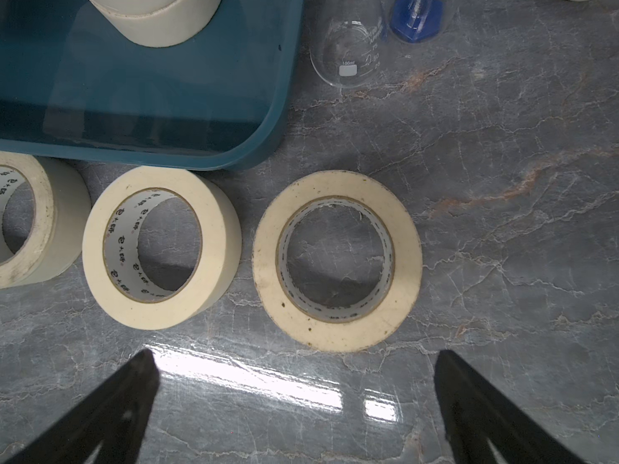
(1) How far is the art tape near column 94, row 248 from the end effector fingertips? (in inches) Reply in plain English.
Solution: Distance from the fingertips to the art tape near column 94, row 248: 7.8 inches.
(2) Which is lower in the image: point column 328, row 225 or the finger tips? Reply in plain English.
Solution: The finger tips are lower in the image.
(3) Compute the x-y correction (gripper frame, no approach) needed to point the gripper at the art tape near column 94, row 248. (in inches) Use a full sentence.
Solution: Move the gripper 6.1 inches to the left and 1.5 inches down.
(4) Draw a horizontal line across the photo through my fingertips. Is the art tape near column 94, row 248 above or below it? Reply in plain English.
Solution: In the photo, the art tape near column 94, row 248 is above the fingertips.
